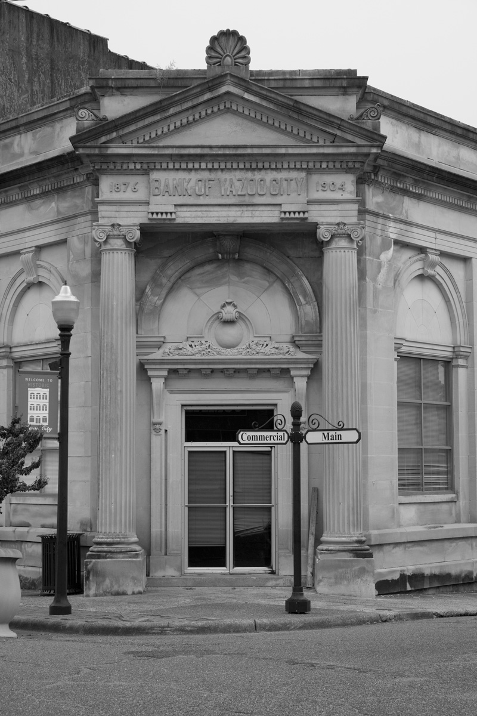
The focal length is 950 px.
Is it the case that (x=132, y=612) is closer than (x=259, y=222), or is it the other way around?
(x=132, y=612)

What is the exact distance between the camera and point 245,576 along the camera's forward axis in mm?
16469

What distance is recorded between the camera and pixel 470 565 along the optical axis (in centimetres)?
1847

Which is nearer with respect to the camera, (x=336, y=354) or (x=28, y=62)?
(x=336, y=354)

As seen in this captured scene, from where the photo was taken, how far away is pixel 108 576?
1531cm

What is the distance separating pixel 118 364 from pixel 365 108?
21.4ft

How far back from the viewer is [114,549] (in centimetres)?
1548

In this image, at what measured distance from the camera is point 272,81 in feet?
55.1

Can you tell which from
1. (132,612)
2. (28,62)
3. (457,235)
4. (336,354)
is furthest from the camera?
(28,62)

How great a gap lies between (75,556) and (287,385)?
4735 millimetres

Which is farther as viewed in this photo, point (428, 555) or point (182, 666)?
point (428, 555)

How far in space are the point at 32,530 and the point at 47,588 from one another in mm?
2014

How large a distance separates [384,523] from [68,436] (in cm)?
587

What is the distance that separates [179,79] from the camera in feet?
55.0

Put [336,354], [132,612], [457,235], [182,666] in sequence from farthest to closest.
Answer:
[457,235] > [336,354] > [132,612] > [182,666]

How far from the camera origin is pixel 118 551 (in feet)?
50.8

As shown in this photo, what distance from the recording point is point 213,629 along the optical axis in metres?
12.3

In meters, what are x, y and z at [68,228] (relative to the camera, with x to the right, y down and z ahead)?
(-3.19, -2.42, 17.80)

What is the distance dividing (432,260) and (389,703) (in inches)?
481

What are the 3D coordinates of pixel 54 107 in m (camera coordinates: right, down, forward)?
(-3.56, -4.85, 18.39)

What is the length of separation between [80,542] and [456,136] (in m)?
11.0

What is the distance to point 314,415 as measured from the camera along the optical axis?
55.6ft

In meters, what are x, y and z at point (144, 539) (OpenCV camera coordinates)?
(-1.65, 3.18, 16.64)
